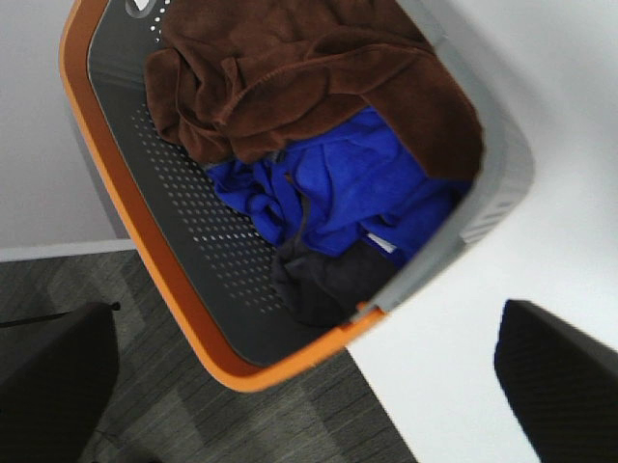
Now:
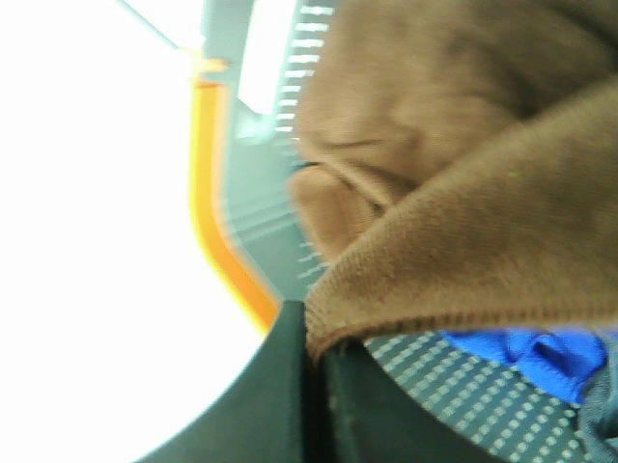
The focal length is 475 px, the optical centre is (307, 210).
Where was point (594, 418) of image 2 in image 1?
[281, 256]
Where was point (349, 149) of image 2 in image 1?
[193, 42]
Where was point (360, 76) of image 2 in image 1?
[216, 0]
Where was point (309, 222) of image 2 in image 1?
[151, 85]
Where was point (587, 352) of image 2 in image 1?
[292, 221]
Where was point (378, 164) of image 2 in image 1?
[206, 58]
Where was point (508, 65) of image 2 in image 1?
[295, 23]
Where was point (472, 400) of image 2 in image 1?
[213, 226]
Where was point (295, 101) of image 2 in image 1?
[168, 2]
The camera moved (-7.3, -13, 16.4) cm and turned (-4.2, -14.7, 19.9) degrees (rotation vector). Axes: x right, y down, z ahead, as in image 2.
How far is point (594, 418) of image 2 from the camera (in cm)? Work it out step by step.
Same point in image 1: (281, 256)
Lens distortion: small
With the camera's turn undone = (281, 256) rotated by (4.2, 14.7, -19.9) degrees = (413, 207)
Disparity in y = 207 − 418 = -211 px
Pixels from centre = 207 − 210 = -3 px
Depth = (focal length × move down − pixels from centre × move ahead) / disparity = (475 × (-13) − (-3) × 16.4) / (-211) = (-6175 − (-49.2)) / (-211) = -6125.8 / (-211) = 29.0 cm
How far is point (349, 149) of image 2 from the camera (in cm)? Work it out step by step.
Same point in image 1: (193, 42)
Lens distortion: small
With the camera's turn undone = (193, 42) rotated by (4.2, 14.7, -19.9) degrees = (258, 38)
Disparity in y = 38 − 149 = -111 px
Pixels from centre = 38 − 210 = -172 px
Depth = (focal length × move down − pixels from centre × move ahead) / disparity = (475 × (-13) − (-172) × 16.4) / (-111) = (-6175 − (-2820.8)) / (-111) = -3354.2 / (-111) = 30.2 cm
